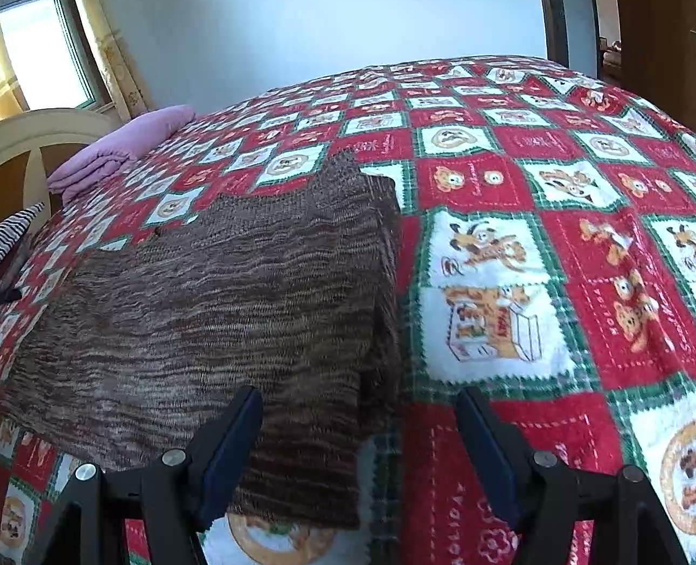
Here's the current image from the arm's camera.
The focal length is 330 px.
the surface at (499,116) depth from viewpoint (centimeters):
37
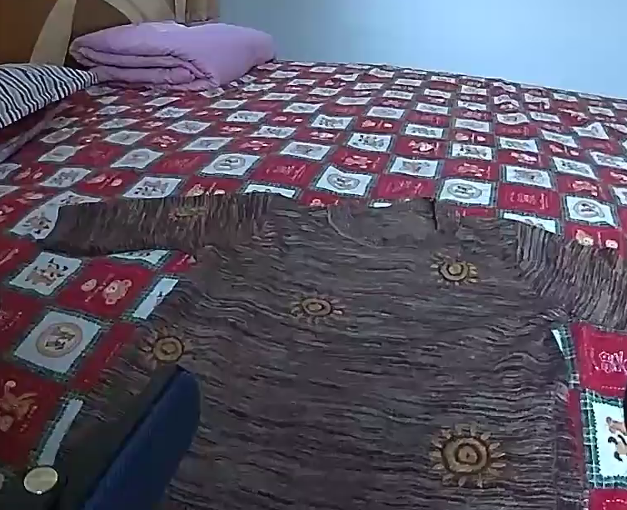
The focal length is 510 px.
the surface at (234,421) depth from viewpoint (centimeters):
40
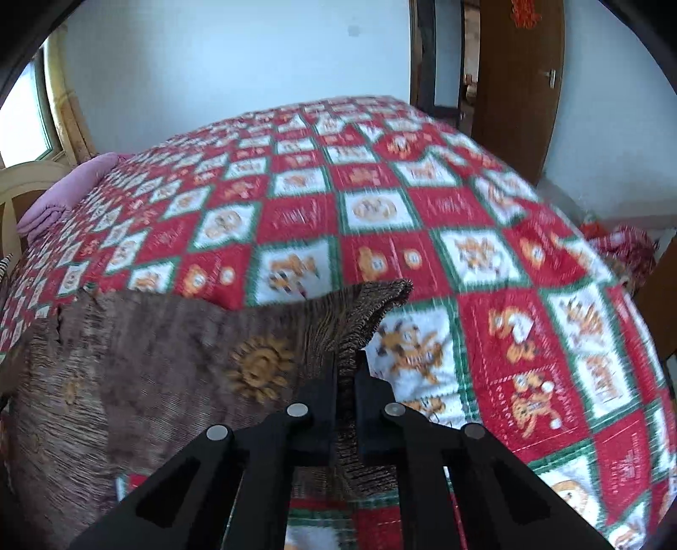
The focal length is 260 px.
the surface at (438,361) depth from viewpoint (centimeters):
18
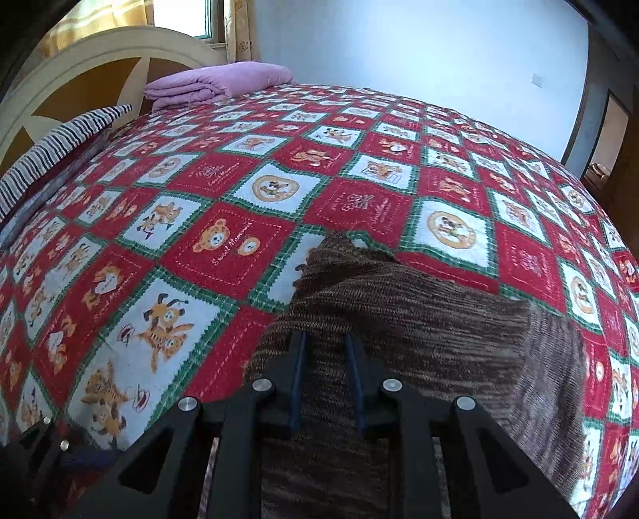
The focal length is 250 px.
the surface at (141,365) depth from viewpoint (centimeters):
13
